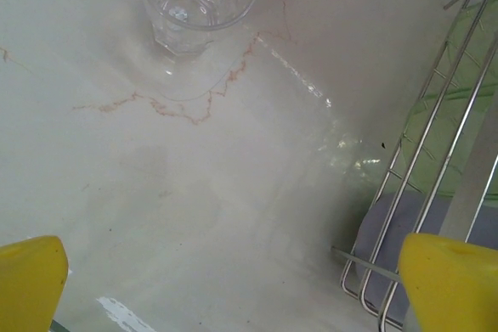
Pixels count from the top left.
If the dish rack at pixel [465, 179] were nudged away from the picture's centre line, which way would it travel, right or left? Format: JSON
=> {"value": "right"}
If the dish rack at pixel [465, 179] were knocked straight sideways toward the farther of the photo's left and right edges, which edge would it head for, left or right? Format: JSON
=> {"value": "left"}
